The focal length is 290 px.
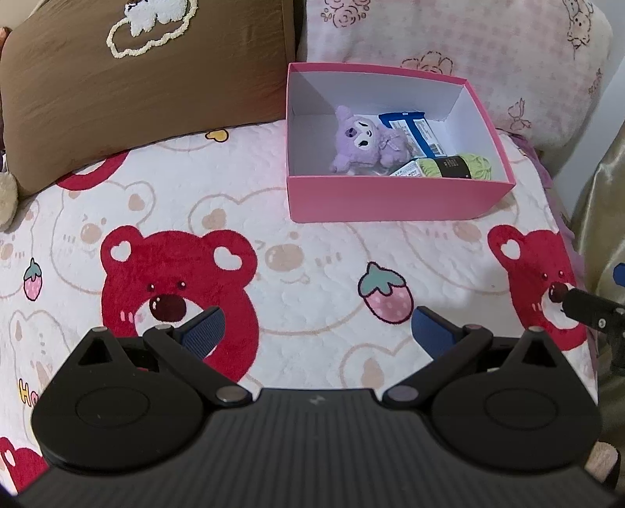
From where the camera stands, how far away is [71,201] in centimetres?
38.0

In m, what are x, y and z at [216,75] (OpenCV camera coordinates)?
(-0.138, -0.231, 0.343)

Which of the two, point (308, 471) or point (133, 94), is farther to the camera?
point (133, 94)

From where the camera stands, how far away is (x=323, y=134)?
442 mm

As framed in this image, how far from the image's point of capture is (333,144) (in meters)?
0.43

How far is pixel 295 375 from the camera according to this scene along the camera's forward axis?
0.31 meters

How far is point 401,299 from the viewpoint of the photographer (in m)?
0.35

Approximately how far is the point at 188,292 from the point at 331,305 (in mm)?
178

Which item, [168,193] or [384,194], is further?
[168,193]

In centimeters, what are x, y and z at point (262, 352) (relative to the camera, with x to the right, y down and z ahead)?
(-6.1, 12.8, 31.6)

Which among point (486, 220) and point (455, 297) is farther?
point (486, 220)

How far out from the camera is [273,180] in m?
0.41

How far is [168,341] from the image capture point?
3.20 inches

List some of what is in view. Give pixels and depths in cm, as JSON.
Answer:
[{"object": "brown pillow", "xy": [149, 89], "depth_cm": 33.3}, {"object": "blue packet", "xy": [414, 128], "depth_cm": 43.2}, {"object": "pink open box", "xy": [390, 199], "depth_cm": 33.3}, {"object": "bear-and-strawberry blanket", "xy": [272, 254], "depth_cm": 36.7}, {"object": "green yarn skein", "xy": [456, 165], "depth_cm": 34.5}, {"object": "purple plush toy", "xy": [365, 141], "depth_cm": 35.5}]

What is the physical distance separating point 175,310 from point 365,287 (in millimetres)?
240

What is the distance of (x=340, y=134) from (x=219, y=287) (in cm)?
24.8

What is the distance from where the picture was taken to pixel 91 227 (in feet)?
1.20

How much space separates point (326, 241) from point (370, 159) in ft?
0.39
